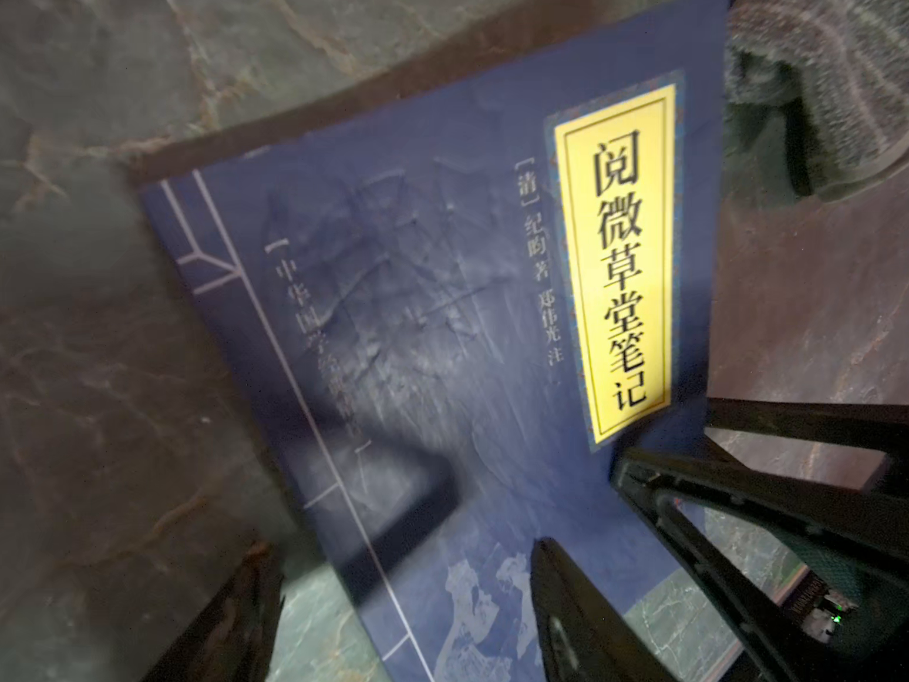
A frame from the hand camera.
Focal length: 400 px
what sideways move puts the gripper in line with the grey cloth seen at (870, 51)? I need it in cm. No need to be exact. 15 centimeters to the right
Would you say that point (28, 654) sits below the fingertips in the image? yes
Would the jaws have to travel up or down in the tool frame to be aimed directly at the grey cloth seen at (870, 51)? up
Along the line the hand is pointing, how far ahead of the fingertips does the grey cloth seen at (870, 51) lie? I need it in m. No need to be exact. roughly 0.09 meters
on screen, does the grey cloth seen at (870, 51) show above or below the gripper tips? above
